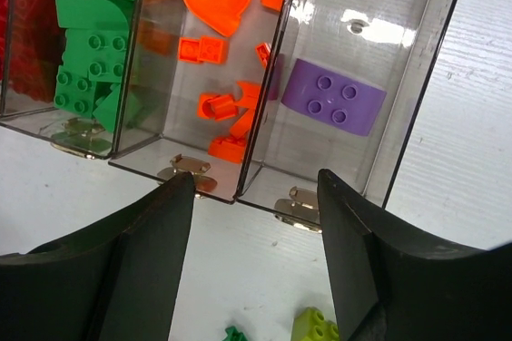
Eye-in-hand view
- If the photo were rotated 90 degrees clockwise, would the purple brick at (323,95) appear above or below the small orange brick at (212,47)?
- below
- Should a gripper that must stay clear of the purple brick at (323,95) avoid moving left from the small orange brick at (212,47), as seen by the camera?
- no
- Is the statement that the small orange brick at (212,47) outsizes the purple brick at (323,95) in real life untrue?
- yes
